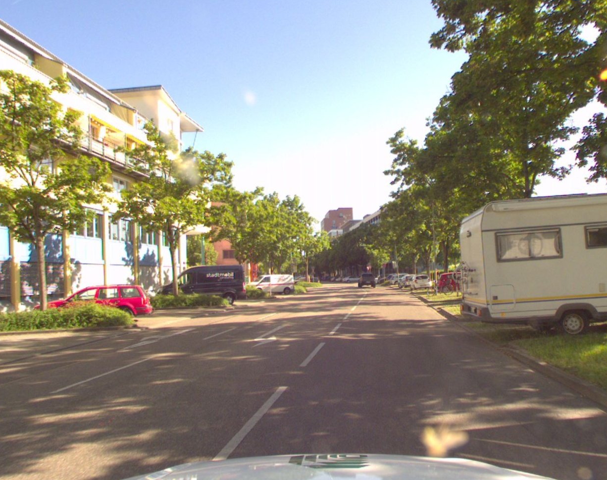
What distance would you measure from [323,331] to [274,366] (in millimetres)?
5313

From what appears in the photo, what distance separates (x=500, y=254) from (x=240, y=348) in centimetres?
595

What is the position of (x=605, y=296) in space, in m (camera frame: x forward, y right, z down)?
(9.55, 6.21, 1.16)

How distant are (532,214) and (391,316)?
855 centimetres

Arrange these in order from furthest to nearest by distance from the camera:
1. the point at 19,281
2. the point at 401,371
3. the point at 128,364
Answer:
the point at 19,281 → the point at 128,364 → the point at 401,371

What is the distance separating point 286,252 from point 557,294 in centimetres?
4434

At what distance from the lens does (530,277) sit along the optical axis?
9768 mm

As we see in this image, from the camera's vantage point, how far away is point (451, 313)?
56.0 ft

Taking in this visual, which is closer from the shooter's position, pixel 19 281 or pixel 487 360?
pixel 487 360

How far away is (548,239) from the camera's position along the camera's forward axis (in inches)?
387

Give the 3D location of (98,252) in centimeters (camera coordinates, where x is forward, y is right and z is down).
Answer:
(3172, -1321, 86)

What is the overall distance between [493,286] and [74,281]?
85.7 feet

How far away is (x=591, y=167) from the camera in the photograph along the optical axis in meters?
17.5

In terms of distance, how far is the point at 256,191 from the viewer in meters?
39.8

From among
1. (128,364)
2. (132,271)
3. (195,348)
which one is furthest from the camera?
(132,271)

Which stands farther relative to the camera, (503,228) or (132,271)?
(132,271)

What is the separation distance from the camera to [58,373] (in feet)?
29.3

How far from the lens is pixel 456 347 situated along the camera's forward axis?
9806 millimetres

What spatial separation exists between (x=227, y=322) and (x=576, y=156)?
1431 centimetres

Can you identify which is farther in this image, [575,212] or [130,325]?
[130,325]

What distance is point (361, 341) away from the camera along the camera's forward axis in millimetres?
11004

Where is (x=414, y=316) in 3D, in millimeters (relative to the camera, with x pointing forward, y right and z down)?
(17506, 4154, 2825)

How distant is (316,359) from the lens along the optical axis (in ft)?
28.5
